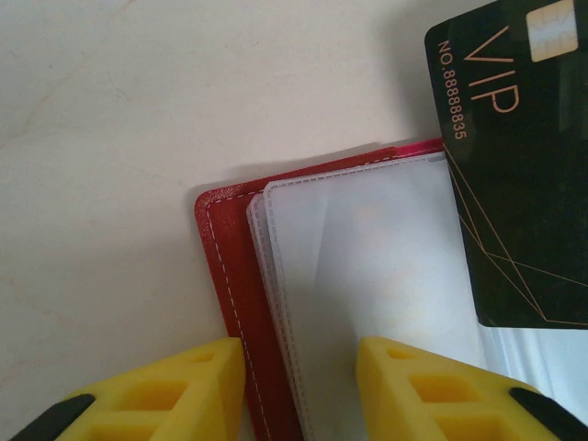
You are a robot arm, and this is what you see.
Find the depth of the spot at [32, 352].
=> 84 mm.
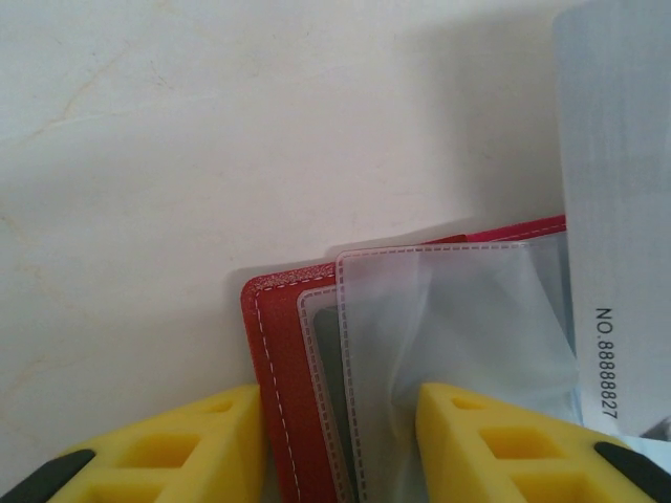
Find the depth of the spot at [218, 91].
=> 100 mm.
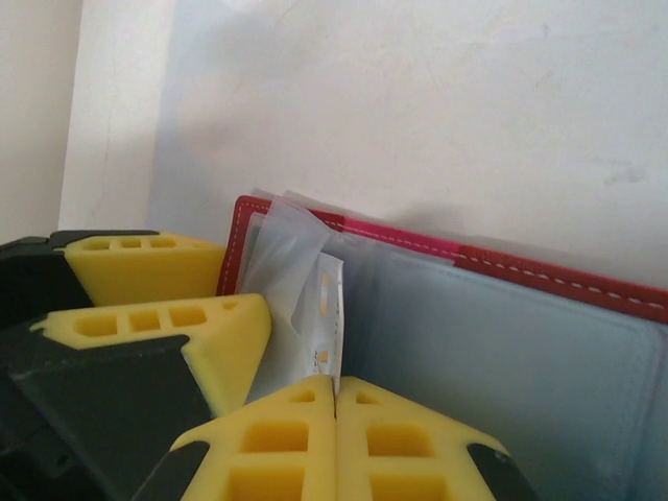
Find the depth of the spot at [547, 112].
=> 85 mm.
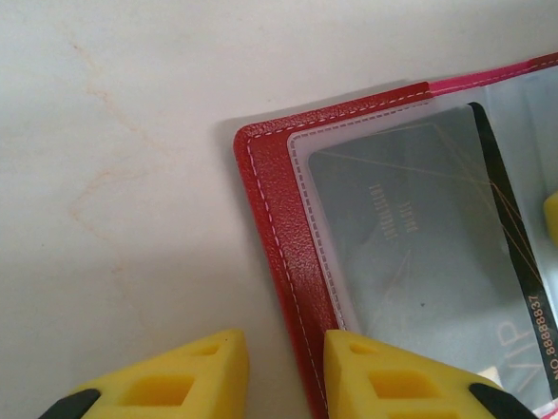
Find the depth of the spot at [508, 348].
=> 104 mm.
